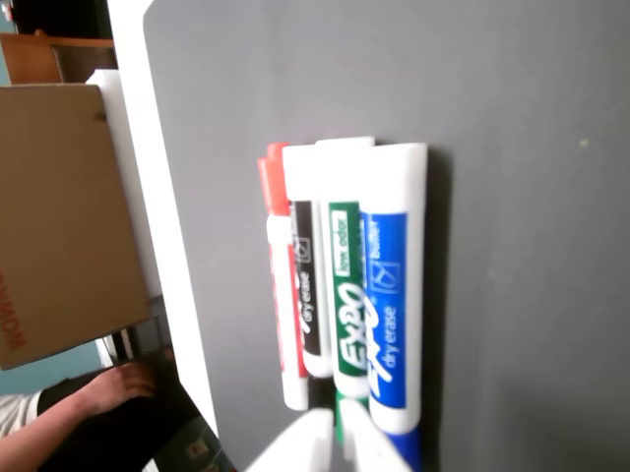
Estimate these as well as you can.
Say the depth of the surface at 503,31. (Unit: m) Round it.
The depth is 0.07 metres.
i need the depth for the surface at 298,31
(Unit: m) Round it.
Its depth is about 0.11 metres.
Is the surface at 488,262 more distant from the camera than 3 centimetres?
yes
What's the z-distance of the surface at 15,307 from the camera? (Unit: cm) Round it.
Looks like 53 centimetres.
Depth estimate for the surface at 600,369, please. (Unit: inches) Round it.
It's 3 inches away.
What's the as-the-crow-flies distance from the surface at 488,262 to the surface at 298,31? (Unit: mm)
My estimate is 92 millimetres.
